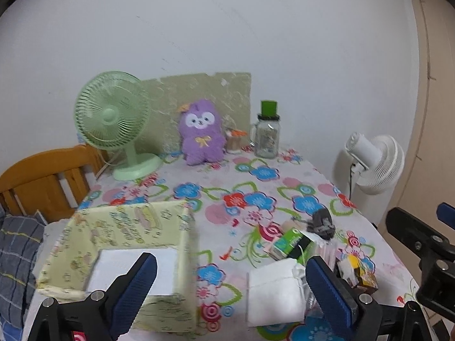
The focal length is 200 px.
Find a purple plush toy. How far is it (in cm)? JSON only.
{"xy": [204, 143], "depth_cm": 57.8}
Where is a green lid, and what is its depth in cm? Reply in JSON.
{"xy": [269, 107], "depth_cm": 54.9}
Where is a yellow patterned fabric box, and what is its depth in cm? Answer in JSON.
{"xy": [157, 224], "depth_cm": 28.2}
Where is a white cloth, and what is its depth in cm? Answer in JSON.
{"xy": [276, 299], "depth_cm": 21.6}
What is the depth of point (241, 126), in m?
0.705
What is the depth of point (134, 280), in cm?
8.1
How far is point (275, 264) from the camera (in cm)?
25.5
